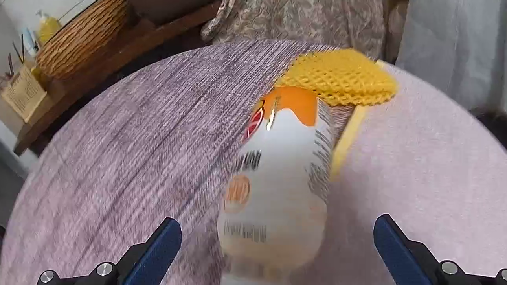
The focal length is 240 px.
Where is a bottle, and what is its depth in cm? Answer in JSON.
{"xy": [273, 213], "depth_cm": 10.6}
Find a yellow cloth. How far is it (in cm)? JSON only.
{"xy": [343, 76], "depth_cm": 20.5}
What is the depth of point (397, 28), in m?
0.631
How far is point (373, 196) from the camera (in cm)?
16.1
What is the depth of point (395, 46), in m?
0.704
